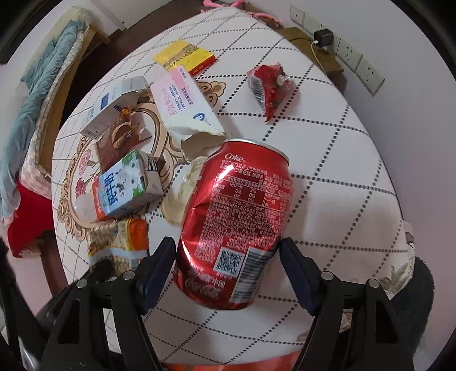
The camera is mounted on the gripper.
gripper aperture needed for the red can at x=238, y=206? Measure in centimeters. ~6.0 cm
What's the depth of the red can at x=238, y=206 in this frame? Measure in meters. ~0.098 m
